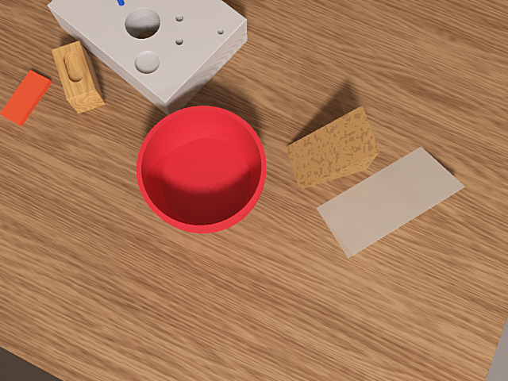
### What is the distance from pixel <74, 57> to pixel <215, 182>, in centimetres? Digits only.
21

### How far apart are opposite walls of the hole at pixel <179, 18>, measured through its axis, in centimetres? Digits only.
1

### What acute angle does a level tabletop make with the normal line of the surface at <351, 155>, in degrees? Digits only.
51

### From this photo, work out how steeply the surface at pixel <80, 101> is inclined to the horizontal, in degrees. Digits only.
90

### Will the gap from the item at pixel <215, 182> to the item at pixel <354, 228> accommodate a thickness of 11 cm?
no

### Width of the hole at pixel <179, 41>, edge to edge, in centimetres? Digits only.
1

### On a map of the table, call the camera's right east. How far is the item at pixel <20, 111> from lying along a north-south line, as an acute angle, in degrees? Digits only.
28

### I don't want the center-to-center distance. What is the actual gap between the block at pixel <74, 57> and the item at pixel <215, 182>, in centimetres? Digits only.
9

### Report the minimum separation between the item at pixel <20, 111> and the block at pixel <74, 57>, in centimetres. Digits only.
2

